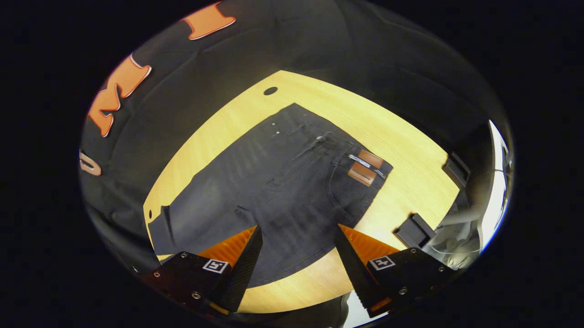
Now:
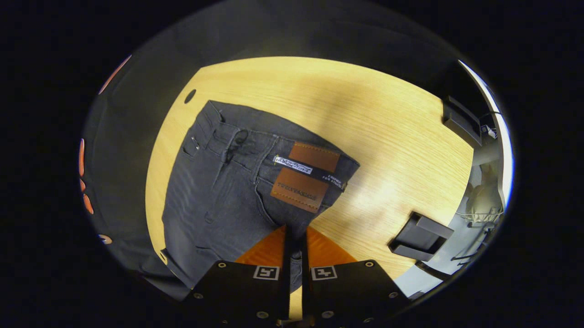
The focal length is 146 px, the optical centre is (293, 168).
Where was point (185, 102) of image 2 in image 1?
[264, 93]
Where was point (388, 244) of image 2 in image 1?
[393, 231]
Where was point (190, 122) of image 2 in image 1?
[270, 111]
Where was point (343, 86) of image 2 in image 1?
[390, 130]
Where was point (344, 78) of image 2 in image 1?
[393, 126]
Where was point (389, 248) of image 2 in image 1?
[394, 234]
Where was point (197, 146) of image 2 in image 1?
[277, 131]
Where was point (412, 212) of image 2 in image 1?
[411, 213]
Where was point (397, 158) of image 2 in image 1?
[407, 179]
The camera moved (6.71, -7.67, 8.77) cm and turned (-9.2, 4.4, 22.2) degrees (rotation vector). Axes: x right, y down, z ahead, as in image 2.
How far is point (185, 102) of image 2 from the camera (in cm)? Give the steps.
In image 1: (264, 93)
Lens distortion: too large to triangulate
Estimated depth ≈ 31.0 cm
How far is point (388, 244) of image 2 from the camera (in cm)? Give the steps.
In image 1: (393, 231)
Lens distortion: too large to triangulate
Estimated depth ≈ 11.7 cm
